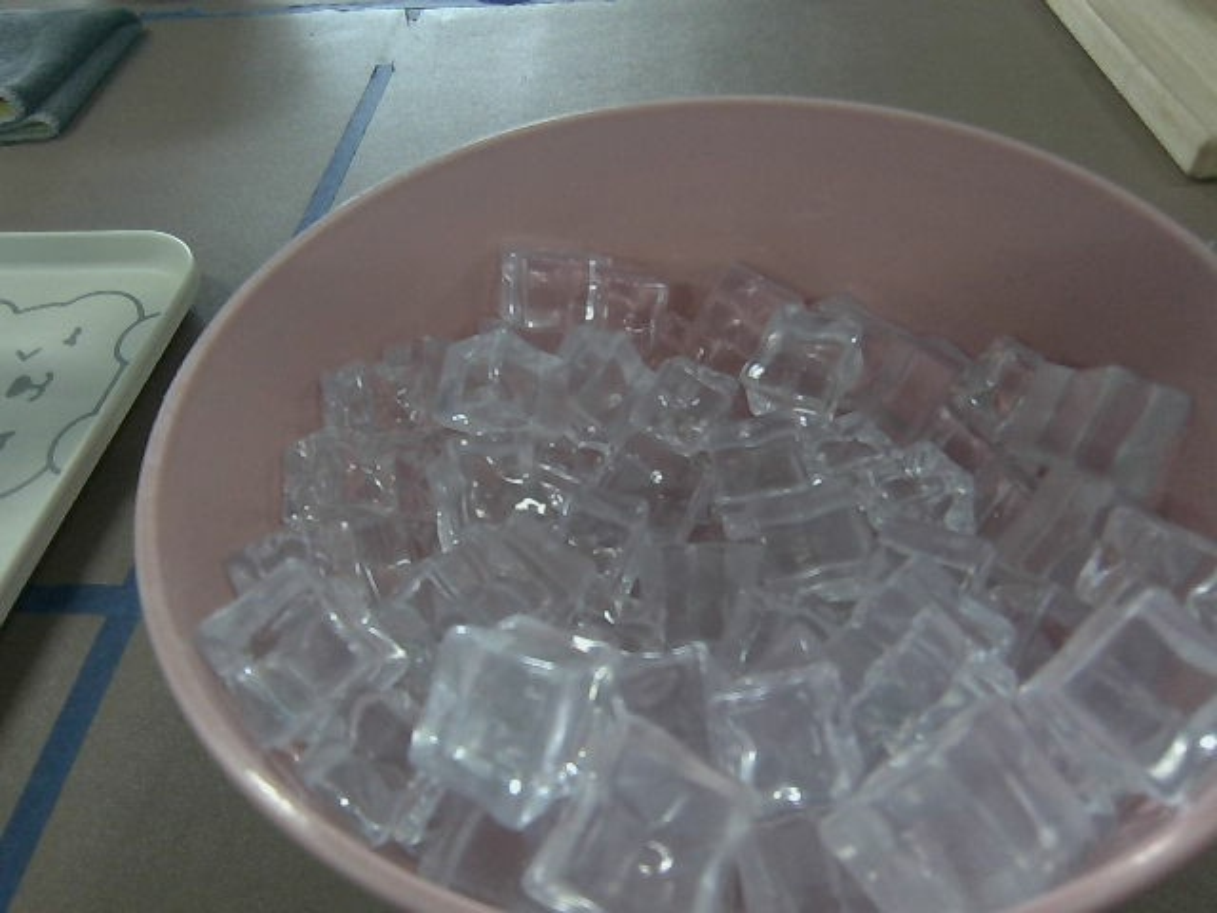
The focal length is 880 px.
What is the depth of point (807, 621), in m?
0.185
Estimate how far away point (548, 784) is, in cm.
14.0
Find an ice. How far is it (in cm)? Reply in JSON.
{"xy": [514, 714], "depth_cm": 14.5}
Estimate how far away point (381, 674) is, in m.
0.154
